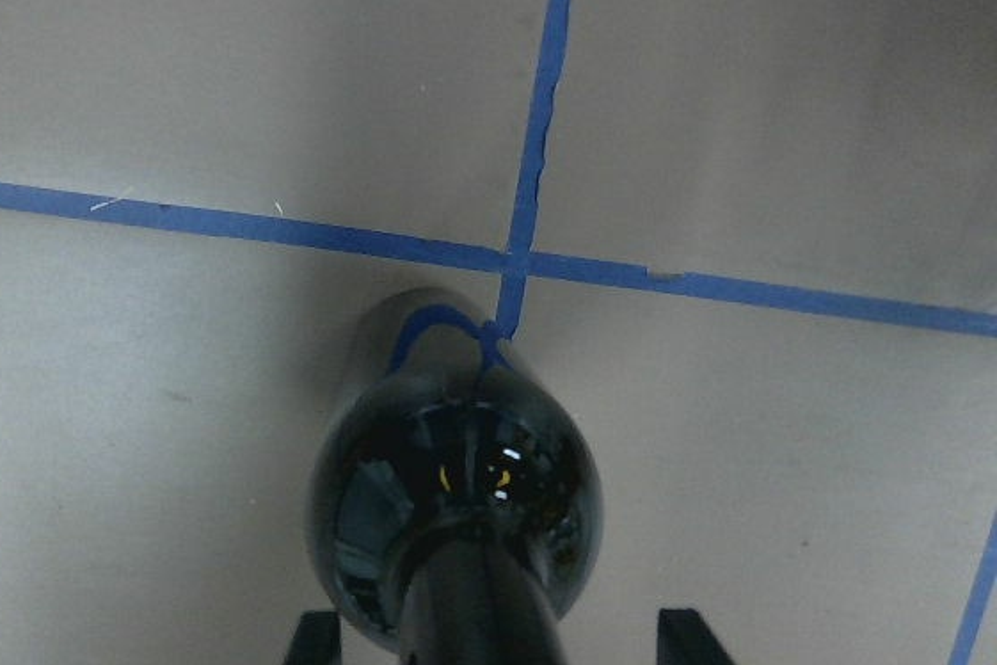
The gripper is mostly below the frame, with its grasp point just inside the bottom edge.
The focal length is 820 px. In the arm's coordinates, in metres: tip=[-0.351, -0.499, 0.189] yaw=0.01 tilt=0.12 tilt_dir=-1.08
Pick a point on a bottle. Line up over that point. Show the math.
Bottle: at (457, 509)
Spot straight below the gripper: (436, 395)
Error right in the image ≈ -0.007 m (measured in the arm's xy plane; from this camera angle, the point appears right of the landing spot)
Error up in the image ≈ 0.025 m (measured in the arm's xy plane; from this camera angle, the point appears below the landing spot)
Image right, in the arm's axes = (cos(yaw), sin(yaw)) = (cos(0.01), sin(0.01)) = (1.000, 0.010)
Image up, in the arm's axes = (-sin(yaw), cos(yaw)) = (-0.010, 1.000)
Move = error right × image right + error up × image up = -0.007 × (1.000, 0.010) + 0.025 × (-0.010, 1.000) = (-0.007, 0.025) m
Target = tip + move = (-0.351, -0.499) + (-0.007, 0.025) = (-0.358, -0.474) m
Length of the move = √((-0.007)² + 0.025²) = 0.026 m
Already lined up (within 0.02 m)? 0.026 ≥ 0.02, so no
